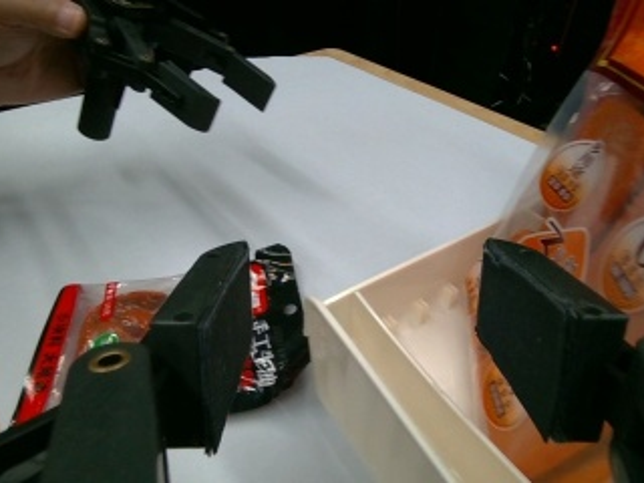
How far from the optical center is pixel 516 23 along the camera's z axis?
157.2 cm

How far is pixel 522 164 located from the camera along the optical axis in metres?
0.433

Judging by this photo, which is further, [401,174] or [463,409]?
[401,174]

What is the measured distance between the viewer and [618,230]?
0.164 metres

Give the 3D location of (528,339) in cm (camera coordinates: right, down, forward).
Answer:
(3.8, 1.8, 7.9)

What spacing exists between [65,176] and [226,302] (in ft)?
1.330

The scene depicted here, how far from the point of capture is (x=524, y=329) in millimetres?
80

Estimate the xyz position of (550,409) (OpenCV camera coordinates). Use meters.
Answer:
(0.038, 0.028, 0.072)

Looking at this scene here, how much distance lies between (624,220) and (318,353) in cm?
13.4

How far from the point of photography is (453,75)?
1.604 metres

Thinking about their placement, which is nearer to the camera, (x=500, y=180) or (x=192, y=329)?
(x=192, y=329)

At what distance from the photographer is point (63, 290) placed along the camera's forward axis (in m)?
0.289

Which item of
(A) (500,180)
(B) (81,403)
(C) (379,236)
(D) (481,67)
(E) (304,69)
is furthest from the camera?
(D) (481,67)

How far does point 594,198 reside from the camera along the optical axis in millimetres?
184

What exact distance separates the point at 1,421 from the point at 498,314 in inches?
10.33

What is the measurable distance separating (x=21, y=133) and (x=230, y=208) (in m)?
0.276

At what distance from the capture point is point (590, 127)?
20.4cm

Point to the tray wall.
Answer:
[377, 371]
